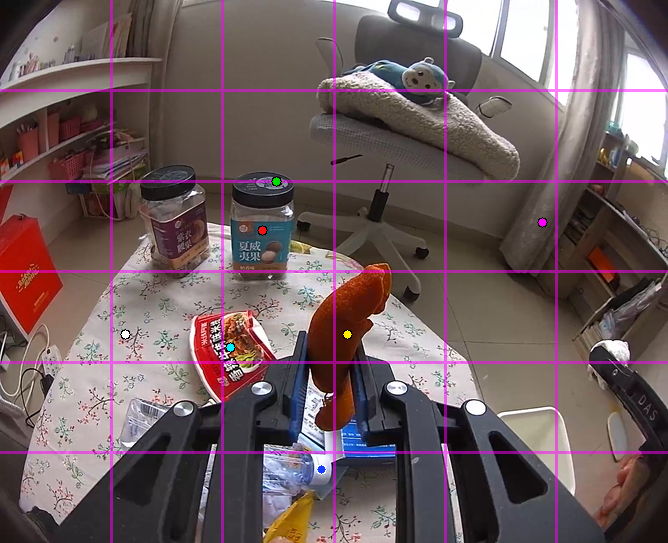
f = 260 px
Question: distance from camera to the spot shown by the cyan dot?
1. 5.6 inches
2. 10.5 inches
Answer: 2

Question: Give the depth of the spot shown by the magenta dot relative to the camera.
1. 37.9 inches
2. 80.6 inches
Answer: 1

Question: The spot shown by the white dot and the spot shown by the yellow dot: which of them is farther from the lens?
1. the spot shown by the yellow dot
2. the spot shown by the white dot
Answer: 2

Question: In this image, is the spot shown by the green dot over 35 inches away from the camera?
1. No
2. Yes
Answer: 1

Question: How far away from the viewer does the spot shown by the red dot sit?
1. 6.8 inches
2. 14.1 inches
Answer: 2

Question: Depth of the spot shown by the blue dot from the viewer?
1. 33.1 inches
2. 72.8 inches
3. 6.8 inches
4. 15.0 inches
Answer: 3

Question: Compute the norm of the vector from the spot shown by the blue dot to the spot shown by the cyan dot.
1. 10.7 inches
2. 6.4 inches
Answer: 2

